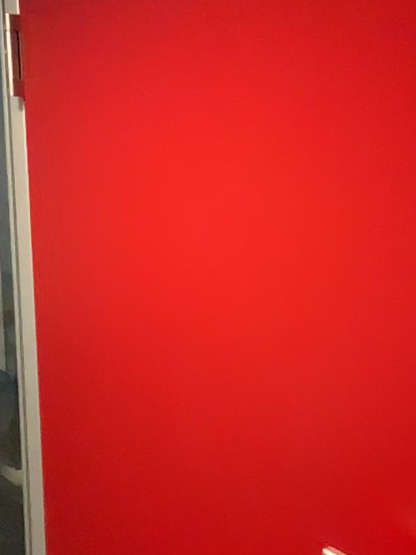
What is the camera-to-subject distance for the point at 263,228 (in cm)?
109

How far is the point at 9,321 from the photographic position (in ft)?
6.74

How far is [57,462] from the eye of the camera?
1592 mm

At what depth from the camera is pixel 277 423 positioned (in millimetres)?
1107

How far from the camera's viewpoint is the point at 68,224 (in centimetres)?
148

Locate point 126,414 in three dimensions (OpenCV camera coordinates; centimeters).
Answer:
(-11, 18, 137)

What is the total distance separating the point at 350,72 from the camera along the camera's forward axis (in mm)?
950

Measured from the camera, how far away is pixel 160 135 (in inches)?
48.5

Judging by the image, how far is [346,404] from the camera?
1.01m

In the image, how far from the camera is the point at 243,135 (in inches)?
43.1

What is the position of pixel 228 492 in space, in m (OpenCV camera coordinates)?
(0.02, 0.25, 1.20)
